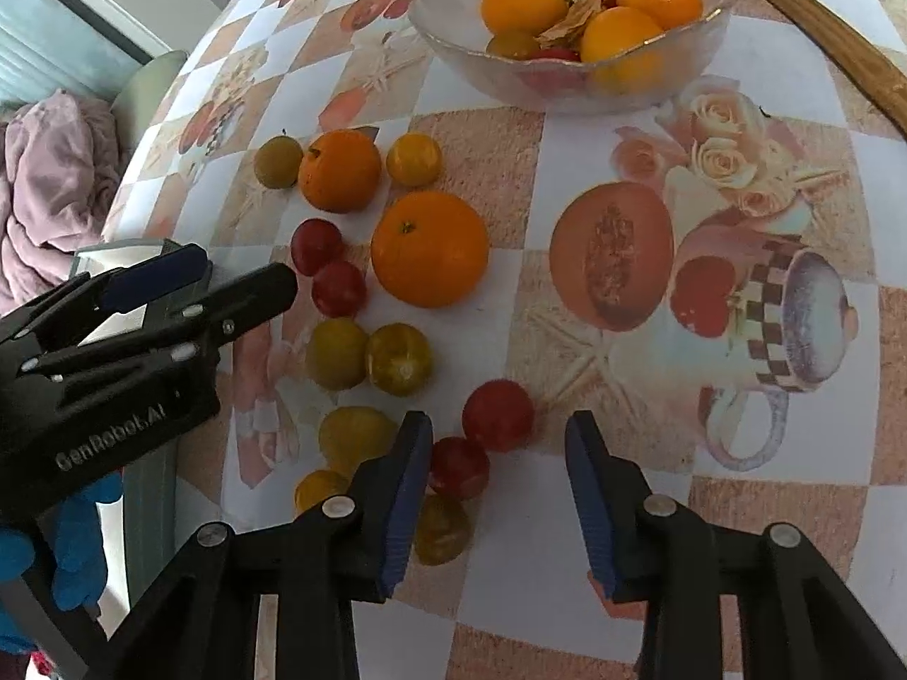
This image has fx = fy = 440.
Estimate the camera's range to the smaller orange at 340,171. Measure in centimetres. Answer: Maybe 15.6 centimetres.
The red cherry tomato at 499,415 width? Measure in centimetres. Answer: I'd estimate 2.1 centimetres.
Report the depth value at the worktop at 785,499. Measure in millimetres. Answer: Estimated at 101 millimetres.
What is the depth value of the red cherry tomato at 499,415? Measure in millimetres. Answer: Close to 119 millimetres.
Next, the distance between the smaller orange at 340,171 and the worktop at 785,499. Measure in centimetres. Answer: Straight line: 19.3 centimetres.
